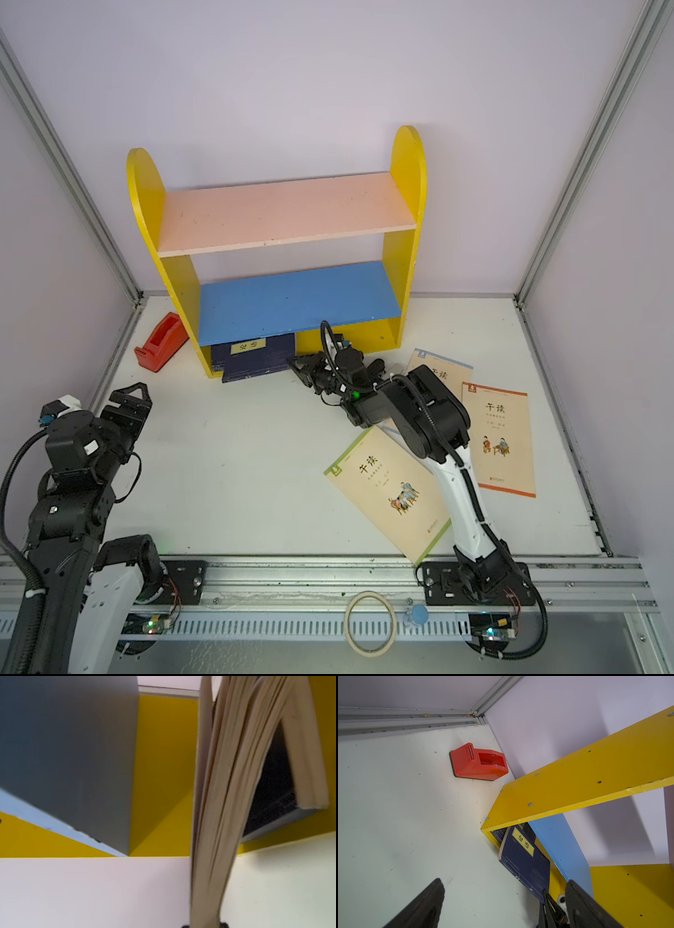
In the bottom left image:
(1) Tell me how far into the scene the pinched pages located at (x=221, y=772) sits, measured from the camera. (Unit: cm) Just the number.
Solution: 8.2
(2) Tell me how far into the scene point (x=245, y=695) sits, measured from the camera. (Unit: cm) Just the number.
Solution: 8.6
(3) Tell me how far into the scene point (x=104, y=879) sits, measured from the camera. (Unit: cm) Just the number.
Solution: 61.9
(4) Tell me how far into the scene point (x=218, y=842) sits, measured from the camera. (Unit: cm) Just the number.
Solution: 8.1
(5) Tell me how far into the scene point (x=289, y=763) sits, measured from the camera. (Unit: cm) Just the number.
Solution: 12.9
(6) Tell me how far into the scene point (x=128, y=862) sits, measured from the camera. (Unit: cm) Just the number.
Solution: 61.8
